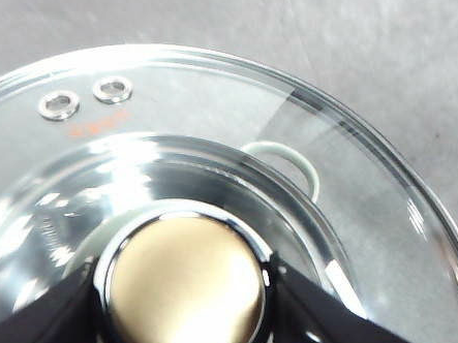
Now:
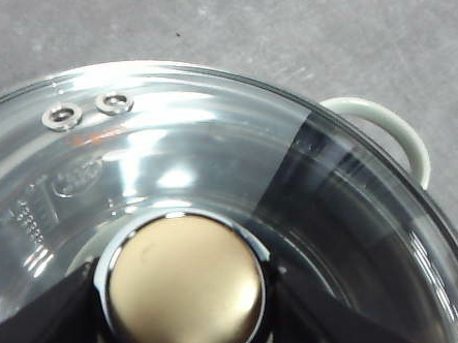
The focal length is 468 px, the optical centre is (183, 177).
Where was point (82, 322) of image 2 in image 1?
on the gripper
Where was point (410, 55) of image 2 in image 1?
hidden
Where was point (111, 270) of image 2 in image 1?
moved
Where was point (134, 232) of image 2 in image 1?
moved
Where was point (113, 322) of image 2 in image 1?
moved
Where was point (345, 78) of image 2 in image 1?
[287, 130]
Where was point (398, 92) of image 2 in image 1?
[329, 140]
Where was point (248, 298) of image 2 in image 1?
moved
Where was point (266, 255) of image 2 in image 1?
on the gripper
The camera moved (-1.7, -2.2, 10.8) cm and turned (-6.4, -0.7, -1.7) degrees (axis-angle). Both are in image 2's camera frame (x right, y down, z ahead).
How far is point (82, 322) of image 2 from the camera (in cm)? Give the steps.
In image 1: it moves with the camera, so can't triangulate
Estimated depth ≈ 10.4 cm
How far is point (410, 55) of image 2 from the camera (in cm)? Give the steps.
In image 1: hidden, so can't triangulate
Estimated depth ≈ 44.9 cm
